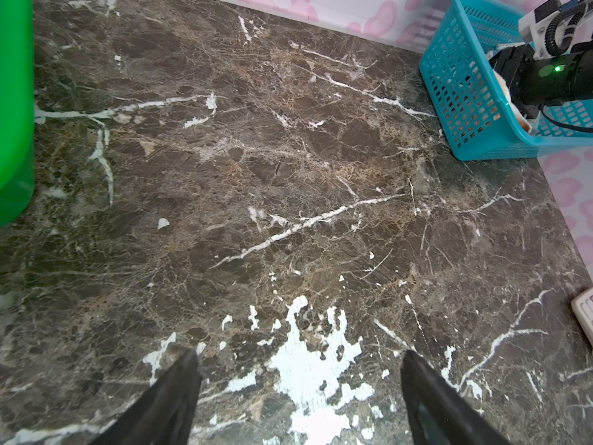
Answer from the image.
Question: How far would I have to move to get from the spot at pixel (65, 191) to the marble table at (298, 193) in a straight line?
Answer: The actual distance between the spot at pixel (65, 191) and the marble table at (298, 193) is close to 213 millimeters.

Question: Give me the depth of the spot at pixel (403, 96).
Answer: The depth of the spot at pixel (403, 96) is 424 millimeters.

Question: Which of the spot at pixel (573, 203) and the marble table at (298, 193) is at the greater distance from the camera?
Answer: Between the spot at pixel (573, 203) and the marble table at (298, 193), the object deeper in the scene is the spot at pixel (573, 203).

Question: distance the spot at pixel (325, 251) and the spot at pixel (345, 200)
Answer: The Euclidean distance from the spot at pixel (325, 251) to the spot at pixel (345, 200) measures 71 millimeters.

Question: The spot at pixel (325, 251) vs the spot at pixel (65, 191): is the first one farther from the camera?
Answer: Yep.

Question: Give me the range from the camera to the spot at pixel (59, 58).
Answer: In this image, the depth of the spot at pixel (59, 58) is roughly 238 millimeters.

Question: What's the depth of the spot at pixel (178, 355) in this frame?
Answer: The camera depth at the spot at pixel (178, 355) is 205 millimeters.

